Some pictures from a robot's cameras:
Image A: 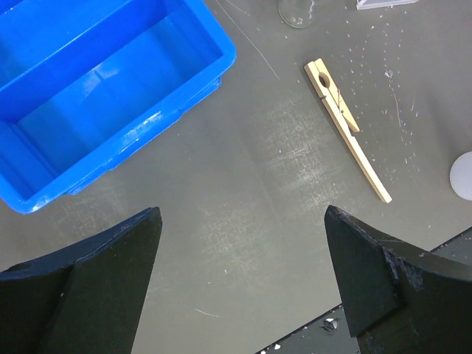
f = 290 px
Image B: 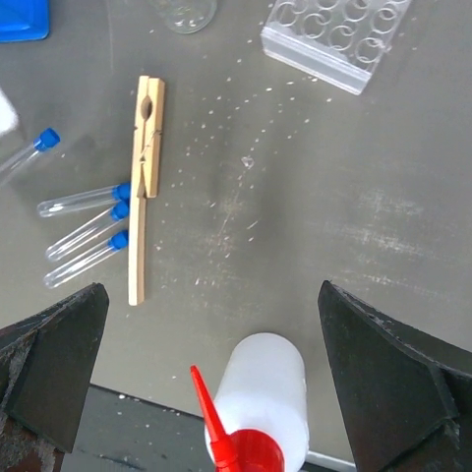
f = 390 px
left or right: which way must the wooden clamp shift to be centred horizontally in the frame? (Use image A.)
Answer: left
